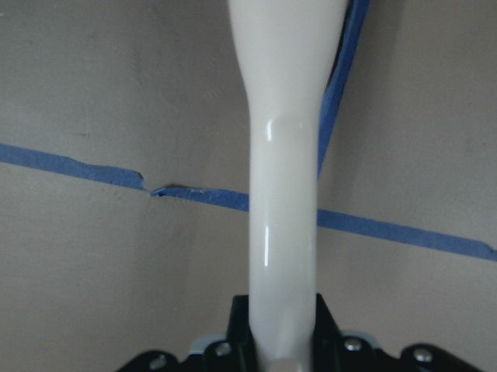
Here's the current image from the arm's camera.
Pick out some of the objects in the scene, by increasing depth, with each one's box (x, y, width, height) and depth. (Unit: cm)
1. blue tape: [318, 0, 52, 174]; 15.5 cm
2. blue tape: [0, 143, 145, 48]; 18.2 cm
3. blue tape: [151, 188, 346, 74]; 18.9 cm

